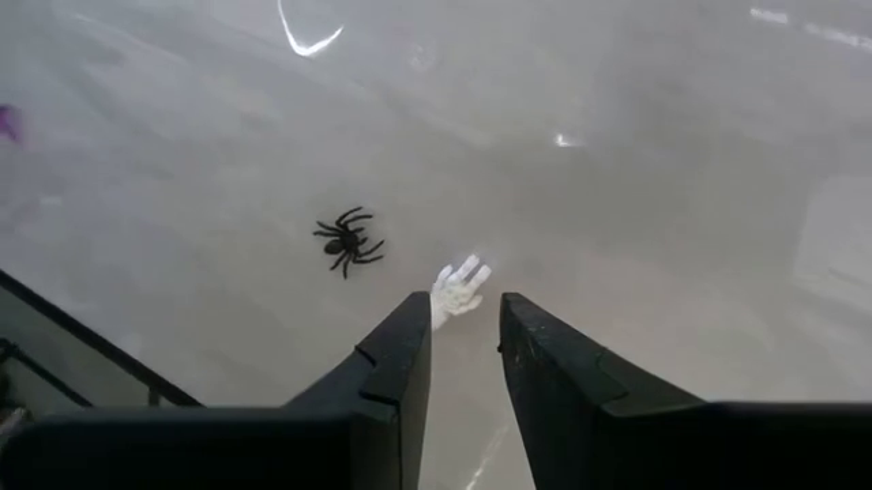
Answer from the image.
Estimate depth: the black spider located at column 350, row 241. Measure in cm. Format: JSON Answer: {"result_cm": 18.9}
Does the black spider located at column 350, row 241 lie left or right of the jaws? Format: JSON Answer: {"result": "left"}
